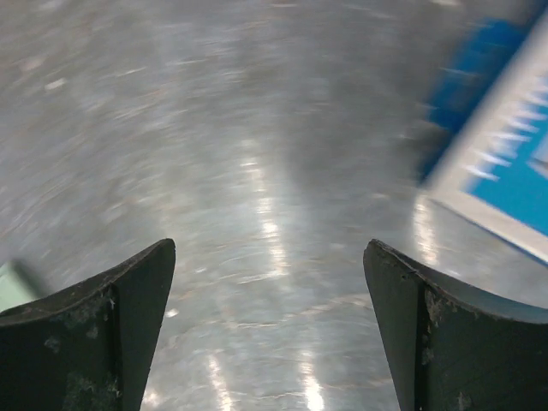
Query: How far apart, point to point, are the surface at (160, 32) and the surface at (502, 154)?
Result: About 8.4 in
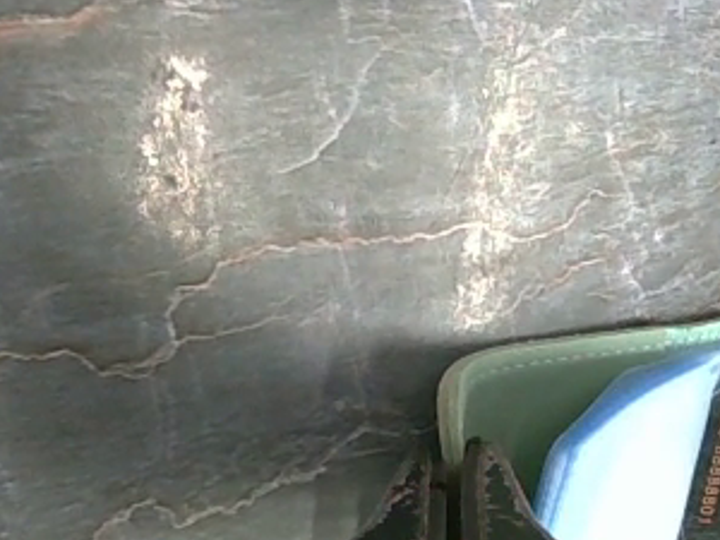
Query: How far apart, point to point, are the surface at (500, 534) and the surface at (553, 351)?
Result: About 2.2 in
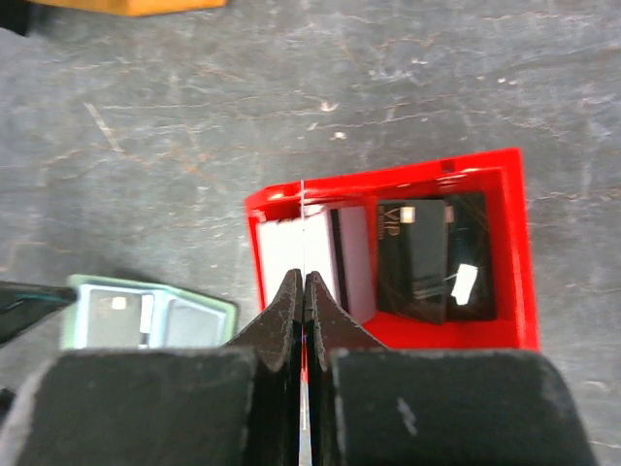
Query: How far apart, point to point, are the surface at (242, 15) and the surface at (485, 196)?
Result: About 9.5 in
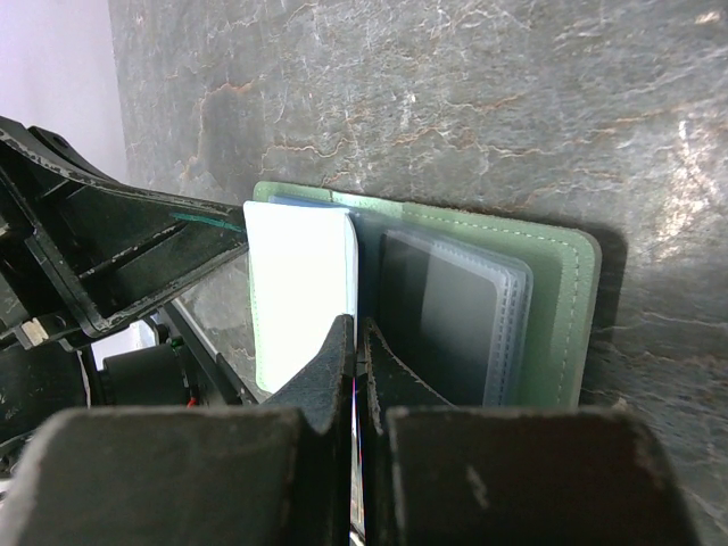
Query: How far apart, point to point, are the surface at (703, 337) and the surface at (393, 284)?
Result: About 3.4 in
